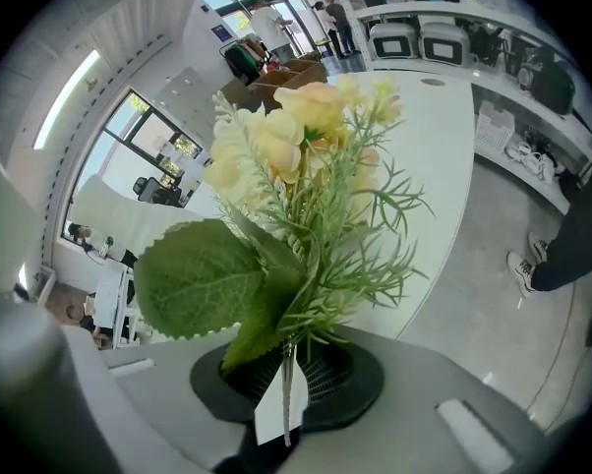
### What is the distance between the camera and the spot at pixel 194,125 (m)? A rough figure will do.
Around 2.01m.

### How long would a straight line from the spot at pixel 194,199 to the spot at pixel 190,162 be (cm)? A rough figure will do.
That's roughly 286cm.

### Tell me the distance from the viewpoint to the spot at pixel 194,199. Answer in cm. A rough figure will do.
Depth: 41cm.

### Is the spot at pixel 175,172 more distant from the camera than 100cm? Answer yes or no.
Yes

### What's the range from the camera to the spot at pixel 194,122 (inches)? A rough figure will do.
78in.

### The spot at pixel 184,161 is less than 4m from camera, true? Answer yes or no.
Yes

